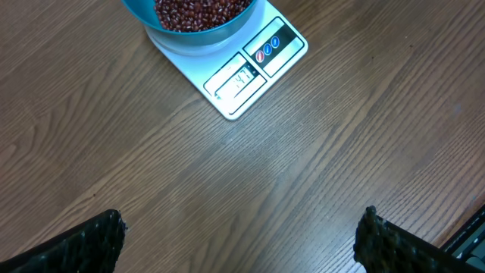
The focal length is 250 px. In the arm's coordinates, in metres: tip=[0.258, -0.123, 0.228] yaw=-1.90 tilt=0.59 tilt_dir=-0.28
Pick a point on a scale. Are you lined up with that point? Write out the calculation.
Scale: pixel (233, 68)
Where the gripper would land: (248, 186)
Gap right in the picture: about -0.020 m
Gap up in the picture: about 0.155 m
Picture right, in the arm's axes = (cos(yaw), sin(yaw)) = (cos(-1.90), sin(-1.90)) = (-0.323, -0.946)
Picture up, in the arm's axes = (-sin(yaw), cos(yaw)) = (0.946, -0.323)
Move = gap right * picture right + gap up * picture up = -0.020 * (-0.323, -0.946) + 0.155 * (0.946, -0.323) = (0.153, -0.031) m
Goal = tip + move = (0.258, -0.123) + (0.153, -0.031) = (0.411, -0.154) m
Length of the move = sqrt(0.153^2 + (-0.031)^2) = 0.156 m
Lined up (within 0.02 m)? 0.156 >= 0.02, so no
